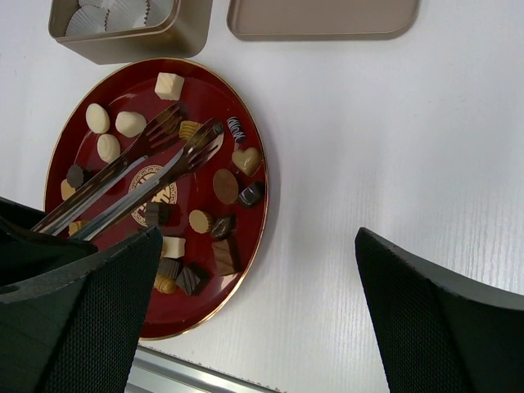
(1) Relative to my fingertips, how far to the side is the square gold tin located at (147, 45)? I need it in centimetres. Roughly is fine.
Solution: From here, 12 cm left.
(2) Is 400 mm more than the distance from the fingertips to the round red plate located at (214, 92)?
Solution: yep
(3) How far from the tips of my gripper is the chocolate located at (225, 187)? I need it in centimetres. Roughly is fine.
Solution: About 16 cm from the chocolate located at (225, 187).
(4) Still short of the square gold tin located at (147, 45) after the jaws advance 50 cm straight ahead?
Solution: nope
